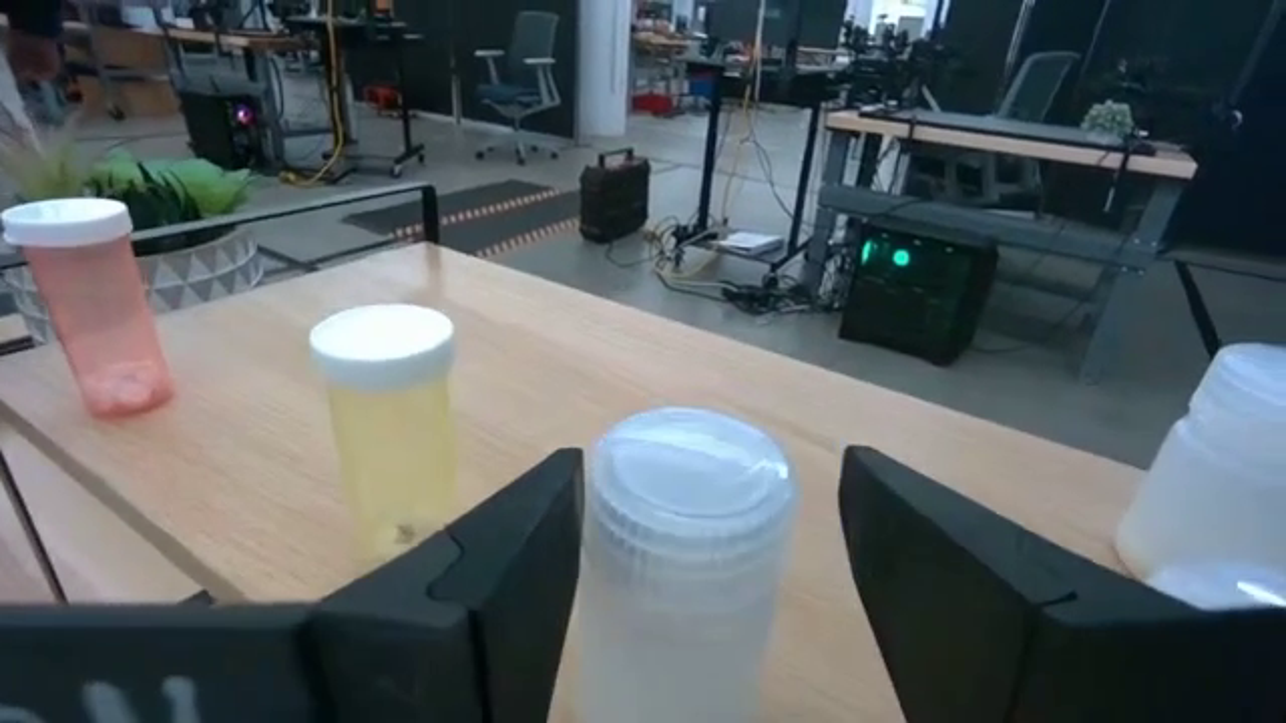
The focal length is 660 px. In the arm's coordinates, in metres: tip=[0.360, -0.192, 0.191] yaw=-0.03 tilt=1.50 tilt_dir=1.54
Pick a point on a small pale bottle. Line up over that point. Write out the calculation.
Small pale bottle: at (382, 344)
Spot straight below the gripper: (714, 477)
Gap right in the picture ≈ -0.063 m
Gap up in the picture ≈ 0.024 m
Picture right, in the arm's axes = (cos(yaw), sin(yaw)) = (cos(-0.03), sin(-0.03)) = (1.000, -0.030)
Picture up, in the arm's axes = (-sin(yaw), cos(yaw)) = (0.030, 1.000)
Move = gap right × picture right + gap up × picture up = -0.063 × (1.000, -0.030) + 0.024 × (0.030, 1.000) = (-0.062, 0.026) m
Target = tip + move = (0.360, -0.192) + (-0.062, 0.026) = (0.298, -0.166) m
Length of the move = √((-0.062)² + 0.026²) = 0.067 m
Lined up before the move (within 0.02 m)? 0.067 ≥ 0.02, so no
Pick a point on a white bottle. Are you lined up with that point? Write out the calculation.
White bottle: at (690, 493)
Spot straight below the gripper: (714, 477)
Gap right in the picture ≈ -0.005 m
Gap up in the picture ≈ -0.015 m
Picture right, in the arm's axes = (cos(yaw), sin(yaw)) = (cos(-0.03), sin(-0.03)) = (1.000, -0.030)
Picture up, in the arm's axes = (-sin(yaw), cos(yaw)) = (0.030, 1.000)
Move = gap right × picture right + gap up × picture up = -0.005 × (1.000, -0.030) + (-0.015) × (0.030, 1.000) = (-0.005, -0.015) m
Target = tip + move = (0.360, -0.192) + (-0.005, -0.015) = (0.355, -0.207) m
Length of the move = √((-0.005)² + (-0.015)²) = 0.016 m
Lined up (within 0.02 m)? 0.016 < 0.02, so yes
